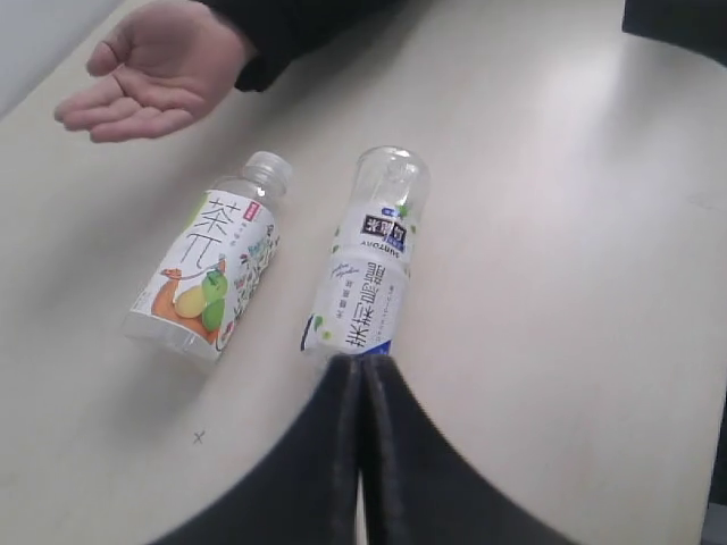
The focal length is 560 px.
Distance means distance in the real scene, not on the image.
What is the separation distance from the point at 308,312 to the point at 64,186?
282 mm

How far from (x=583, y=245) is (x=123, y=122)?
1.190ft

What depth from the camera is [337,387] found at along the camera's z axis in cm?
9.9

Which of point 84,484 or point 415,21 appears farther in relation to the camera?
point 415,21

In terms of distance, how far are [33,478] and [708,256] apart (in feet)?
1.701

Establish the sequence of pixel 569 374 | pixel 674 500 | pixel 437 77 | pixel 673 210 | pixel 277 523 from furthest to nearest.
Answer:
pixel 437 77, pixel 673 210, pixel 569 374, pixel 674 500, pixel 277 523

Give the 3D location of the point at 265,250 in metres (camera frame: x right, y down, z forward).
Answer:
(-0.075, 0.002, 0.436)

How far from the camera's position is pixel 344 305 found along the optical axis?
0.372 meters

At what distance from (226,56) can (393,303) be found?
23.4cm

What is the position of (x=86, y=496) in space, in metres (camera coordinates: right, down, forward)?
(-0.186, 0.169, 0.383)

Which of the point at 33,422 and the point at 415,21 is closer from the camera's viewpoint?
the point at 33,422

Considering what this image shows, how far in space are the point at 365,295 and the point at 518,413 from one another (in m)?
0.133

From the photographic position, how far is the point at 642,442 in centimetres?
36.7

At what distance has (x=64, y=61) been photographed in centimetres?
64.1

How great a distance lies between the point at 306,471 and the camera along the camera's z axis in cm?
7.4

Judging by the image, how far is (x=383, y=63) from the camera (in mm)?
582

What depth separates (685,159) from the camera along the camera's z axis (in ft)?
1.580

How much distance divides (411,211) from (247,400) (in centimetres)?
18.3

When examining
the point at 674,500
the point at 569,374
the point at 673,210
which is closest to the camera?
the point at 674,500

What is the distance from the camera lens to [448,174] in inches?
19.60

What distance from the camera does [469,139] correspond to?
0.517m

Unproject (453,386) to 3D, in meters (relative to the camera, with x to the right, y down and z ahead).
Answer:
(0.065, 0.099, 0.398)

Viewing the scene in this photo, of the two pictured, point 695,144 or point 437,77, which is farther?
point 437,77
